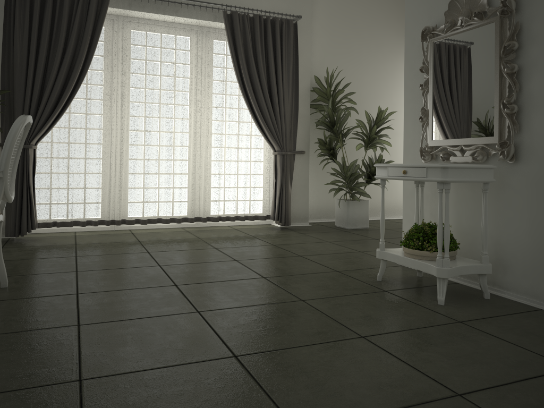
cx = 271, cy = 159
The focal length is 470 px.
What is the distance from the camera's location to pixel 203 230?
5.50 meters

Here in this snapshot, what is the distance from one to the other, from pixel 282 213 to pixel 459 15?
3143 millimetres

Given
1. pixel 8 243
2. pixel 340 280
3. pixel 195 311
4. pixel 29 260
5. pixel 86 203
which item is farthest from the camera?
pixel 86 203

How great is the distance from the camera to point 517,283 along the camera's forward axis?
110 inches

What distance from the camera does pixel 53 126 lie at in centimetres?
475

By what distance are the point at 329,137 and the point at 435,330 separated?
3681 millimetres

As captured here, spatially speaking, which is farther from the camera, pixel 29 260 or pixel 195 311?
pixel 29 260

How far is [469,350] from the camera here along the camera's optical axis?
201 centimetres

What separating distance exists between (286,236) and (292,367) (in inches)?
133

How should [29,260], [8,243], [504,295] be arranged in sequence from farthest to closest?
[8,243], [29,260], [504,295]

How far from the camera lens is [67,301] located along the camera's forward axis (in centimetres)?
263

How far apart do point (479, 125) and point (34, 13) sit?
423cm

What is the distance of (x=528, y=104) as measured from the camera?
2.75 metres

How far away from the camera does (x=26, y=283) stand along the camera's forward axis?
3.00 meters

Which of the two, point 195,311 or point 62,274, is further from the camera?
point 62,274

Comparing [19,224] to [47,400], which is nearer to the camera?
[47,400]

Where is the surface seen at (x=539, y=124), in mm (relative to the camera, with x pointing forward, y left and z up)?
(2687, -1532, 204)

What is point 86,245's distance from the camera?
441 centimetres

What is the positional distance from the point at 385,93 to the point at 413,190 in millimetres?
3599

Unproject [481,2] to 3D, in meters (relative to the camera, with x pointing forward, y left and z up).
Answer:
(3.05, -1.36, 1.02)

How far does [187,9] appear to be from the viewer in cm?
546

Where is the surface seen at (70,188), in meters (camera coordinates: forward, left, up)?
(4.96, 2.13, -0.31)

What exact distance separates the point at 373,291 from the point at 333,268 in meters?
0.69
